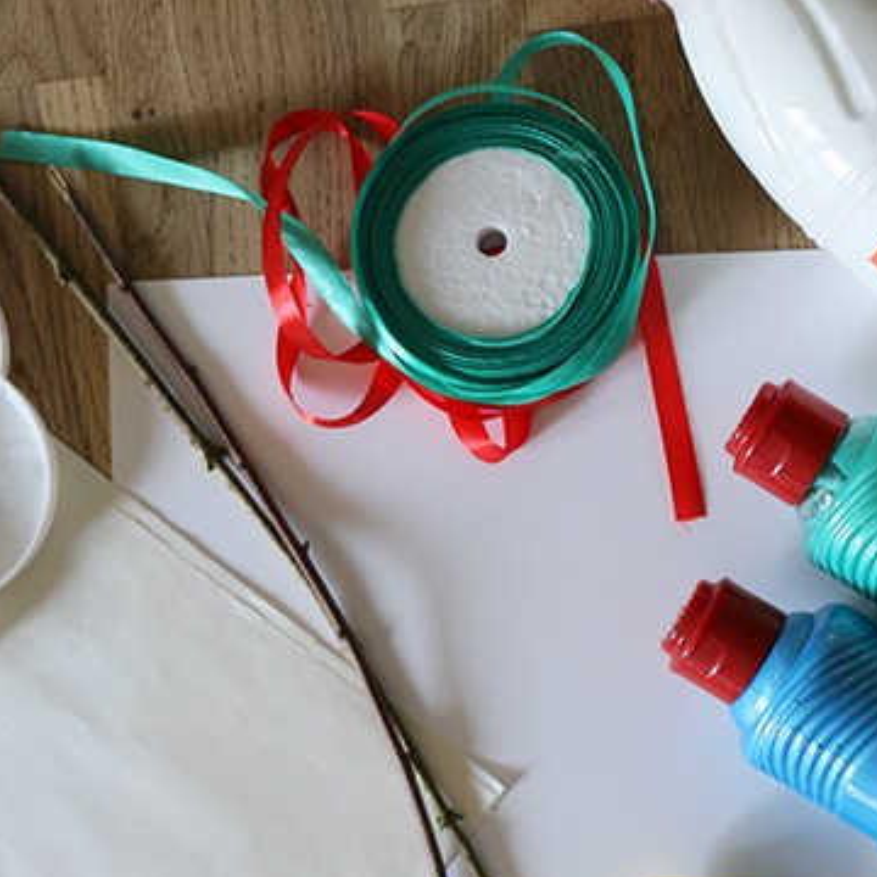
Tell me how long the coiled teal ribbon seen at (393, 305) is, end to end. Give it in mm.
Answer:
208
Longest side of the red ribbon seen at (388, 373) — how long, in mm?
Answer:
164
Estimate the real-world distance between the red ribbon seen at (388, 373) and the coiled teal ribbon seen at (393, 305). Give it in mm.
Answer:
34
